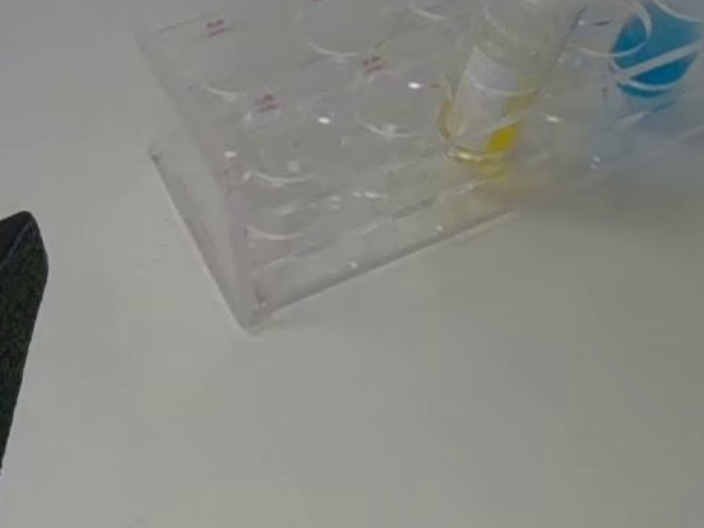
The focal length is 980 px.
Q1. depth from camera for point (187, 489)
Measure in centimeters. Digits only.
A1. 30.4

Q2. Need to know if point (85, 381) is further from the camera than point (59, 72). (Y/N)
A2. N

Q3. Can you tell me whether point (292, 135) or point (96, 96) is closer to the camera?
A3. point (292, 135)

